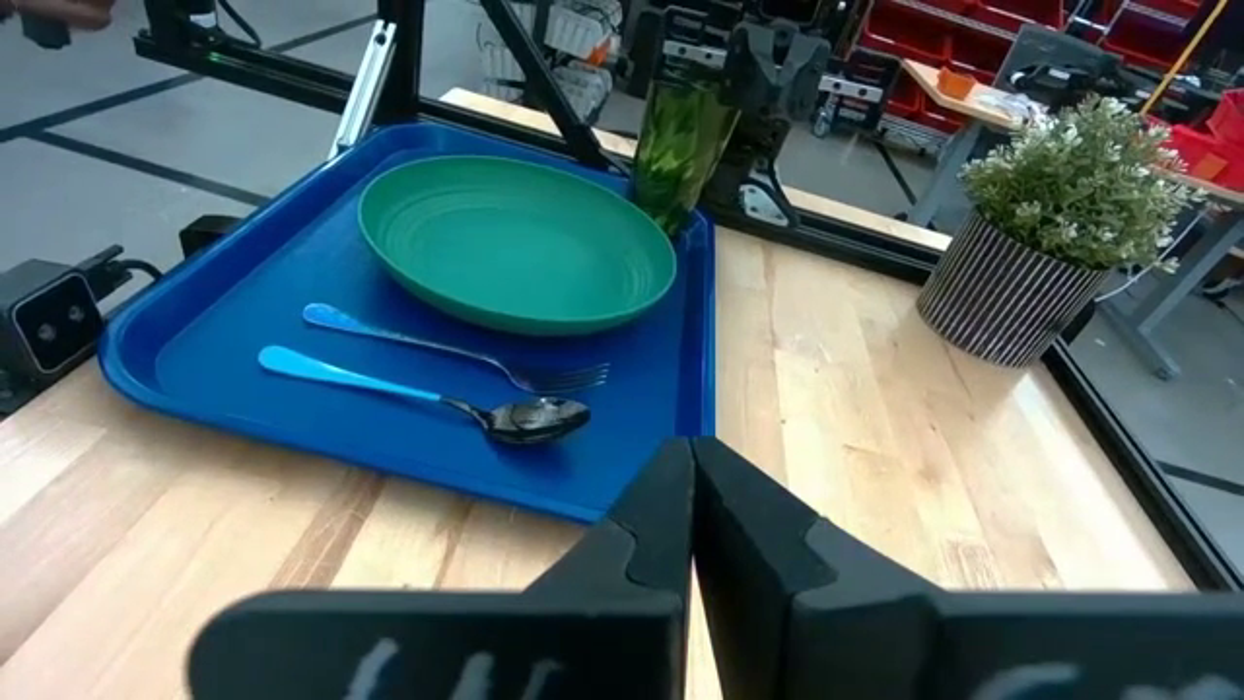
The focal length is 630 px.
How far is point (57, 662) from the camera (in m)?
0.23
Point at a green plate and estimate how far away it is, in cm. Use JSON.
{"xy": [502, 236], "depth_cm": 53.3}
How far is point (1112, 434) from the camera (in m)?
0.53
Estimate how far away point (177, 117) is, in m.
2.47
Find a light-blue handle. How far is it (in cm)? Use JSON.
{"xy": [282, 360], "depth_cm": 37.2}
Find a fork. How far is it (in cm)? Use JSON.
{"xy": [537, 382], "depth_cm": 41.4}
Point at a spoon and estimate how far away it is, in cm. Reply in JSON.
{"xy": [533, 420], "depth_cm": 36.6}
